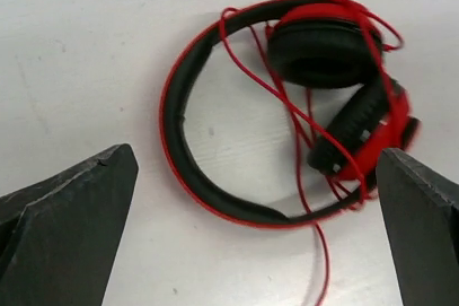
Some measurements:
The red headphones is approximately 6.7 inches in width.
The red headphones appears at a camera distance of 11.8 inches.
